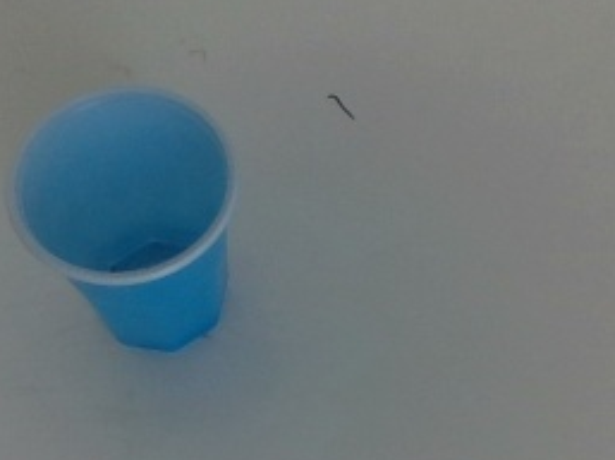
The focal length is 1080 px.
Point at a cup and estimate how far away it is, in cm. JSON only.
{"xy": [123, 185], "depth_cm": 37.9}
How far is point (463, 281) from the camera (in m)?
0.418
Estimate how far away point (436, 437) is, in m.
0.394
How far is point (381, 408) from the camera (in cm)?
39.9
